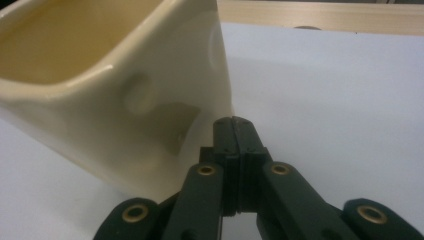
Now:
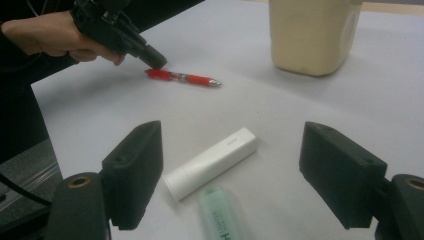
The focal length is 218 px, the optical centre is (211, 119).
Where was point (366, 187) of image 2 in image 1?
on the gripper
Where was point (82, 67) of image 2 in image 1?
out of view
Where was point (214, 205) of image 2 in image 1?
out of view
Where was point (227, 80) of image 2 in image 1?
out of view
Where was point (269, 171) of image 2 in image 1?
out of view
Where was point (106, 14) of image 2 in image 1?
out of view
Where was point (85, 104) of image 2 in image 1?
out of view
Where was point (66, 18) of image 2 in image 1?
out of view
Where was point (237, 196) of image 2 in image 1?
out of view
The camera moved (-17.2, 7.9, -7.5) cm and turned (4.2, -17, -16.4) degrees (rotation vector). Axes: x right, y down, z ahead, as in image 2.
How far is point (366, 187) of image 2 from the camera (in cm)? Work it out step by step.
Match in image 1: it moves with the camera, so can't triangulate
Estimated depth ≈ 6.7 cm
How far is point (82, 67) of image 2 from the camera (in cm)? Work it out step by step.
Match in image 1: out of view, so can't triangulate
Estimated depth ≈ 44.3 cm
